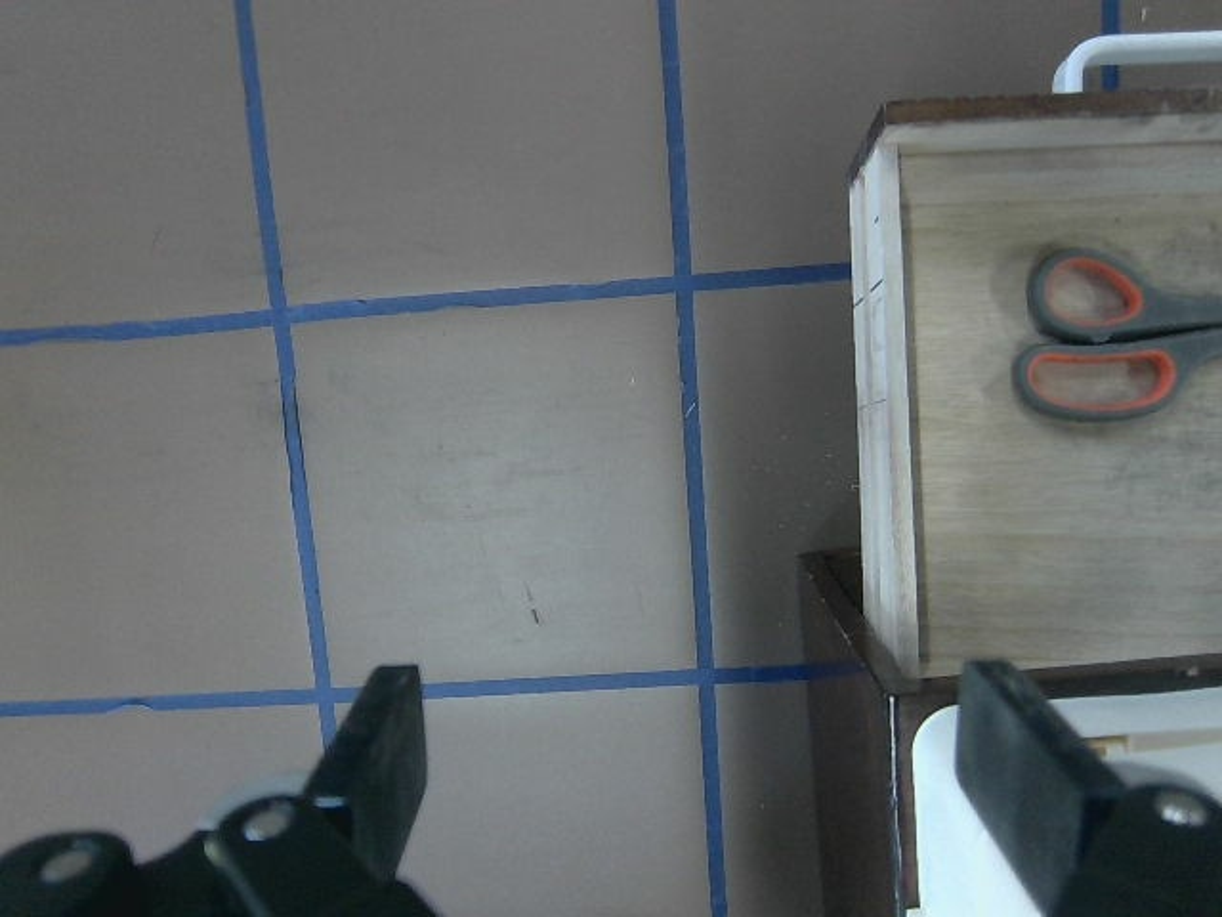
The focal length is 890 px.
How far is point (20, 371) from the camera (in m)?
0.54
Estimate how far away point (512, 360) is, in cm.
52.2
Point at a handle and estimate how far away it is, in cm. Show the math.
Position in the image: (1110, 381)
Opposite edges: (1116, 343), (1123, 420)
Apparent span = sqrt((1123 - 1116)^2 + (420 - 343)^2) = 77 px
Real span ≈ 3.3 cm
Distance from the camera = focal length * real span / apparent span = 890 * 3.3 / 77 = 38.1 cm
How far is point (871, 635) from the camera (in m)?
0.38
